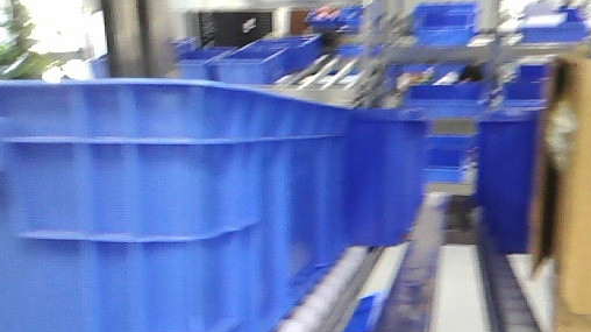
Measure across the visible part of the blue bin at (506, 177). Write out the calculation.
Actual span ≈ 17.2 cm
Edge pixels: (502, 252), (510, 108)
Span in the image = √((510 - 502)² + (252 - 108)²) = 144 px
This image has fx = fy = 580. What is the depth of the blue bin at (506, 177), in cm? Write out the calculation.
Distance = focal length × actual span / span in the image = 580 × 17.2 / 144 = 69.3 cm
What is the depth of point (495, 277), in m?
0.591
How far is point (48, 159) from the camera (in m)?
0.295
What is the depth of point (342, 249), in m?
0.662
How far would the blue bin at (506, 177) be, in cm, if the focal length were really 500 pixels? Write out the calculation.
Distance = focal length × actual span / span in the image = 500 × 17.2 / 144 = 59.7 cm
